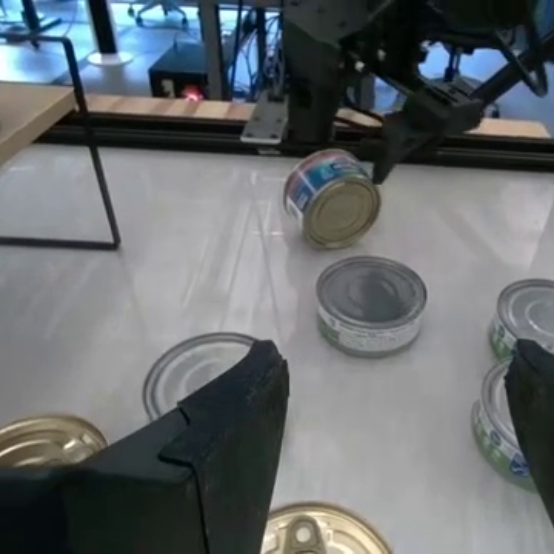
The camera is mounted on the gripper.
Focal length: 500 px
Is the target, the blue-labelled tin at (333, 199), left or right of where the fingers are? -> Left!
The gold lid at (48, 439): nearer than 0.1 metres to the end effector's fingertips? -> No.
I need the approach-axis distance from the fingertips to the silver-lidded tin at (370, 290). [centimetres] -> It's 26.7 centimetres.
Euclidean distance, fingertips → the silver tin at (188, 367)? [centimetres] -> Something like 24.0 centimetres.
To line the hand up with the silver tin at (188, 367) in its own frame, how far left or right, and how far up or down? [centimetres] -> The gripper should go 11.4 centimetres left and 10.4 centimetres down.
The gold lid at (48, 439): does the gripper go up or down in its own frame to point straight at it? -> In the gripper frame, the vertical direction toward the gold lid at (48, 439) is down.
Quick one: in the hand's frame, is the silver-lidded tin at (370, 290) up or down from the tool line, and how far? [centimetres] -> You'd move 8.3 centimetres down.
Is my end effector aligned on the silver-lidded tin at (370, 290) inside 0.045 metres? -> No.
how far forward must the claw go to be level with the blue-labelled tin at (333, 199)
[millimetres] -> Roughly 343 millimetres ahead of the tips.
